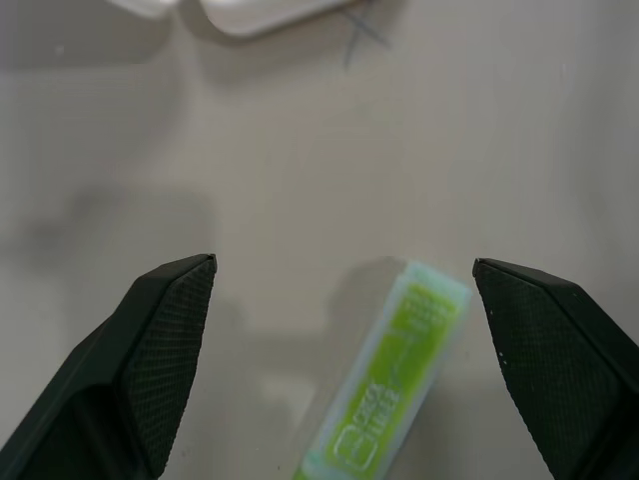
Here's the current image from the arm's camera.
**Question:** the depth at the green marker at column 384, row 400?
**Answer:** 11.8 centimeters

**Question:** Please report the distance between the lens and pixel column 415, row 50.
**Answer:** 13.6 centimeters

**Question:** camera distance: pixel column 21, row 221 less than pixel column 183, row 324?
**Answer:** No

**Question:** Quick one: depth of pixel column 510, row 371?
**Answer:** 8.7 centimeters

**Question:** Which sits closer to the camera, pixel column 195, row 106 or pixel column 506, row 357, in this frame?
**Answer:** Pixel column 506, row 357

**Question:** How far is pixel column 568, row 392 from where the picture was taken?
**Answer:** 6.8 centimeters

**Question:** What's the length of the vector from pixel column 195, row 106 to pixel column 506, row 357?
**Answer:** 13.2 centimeters

